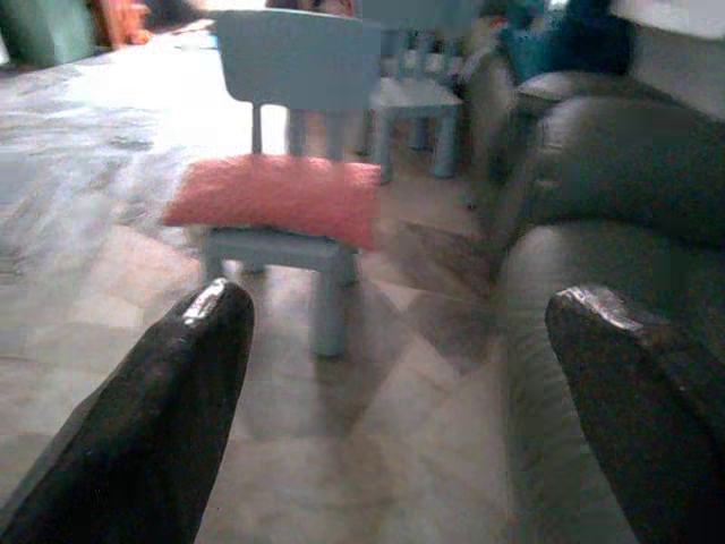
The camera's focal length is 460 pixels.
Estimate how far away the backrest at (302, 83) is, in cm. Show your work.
Physical span ≈ 33.8 cm
Edge pixels: (224, 77), (372, 90)
Span in pixels = √((372 − 224)² + (90 − 77)²) = 149 px
Distance from the camera = focal length × physical span ÷ span in pixels = 460 × 33.8 ÷ 149 = 104.3 cm
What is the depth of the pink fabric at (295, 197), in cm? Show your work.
Physical span ≈ 42.5 cm
Edge pixels: (182, 184), (377, 207)
Span in pixels = √((377 − 182)² + (207 − 184)²) = 196 px
Distance from the camera = focal length × physical span ÷ span in pixels = 460 × 42.5 ÷ 196 = 99.7 cm
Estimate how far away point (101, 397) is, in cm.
6.3
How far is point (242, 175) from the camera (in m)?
1.001
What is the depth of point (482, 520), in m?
0.868
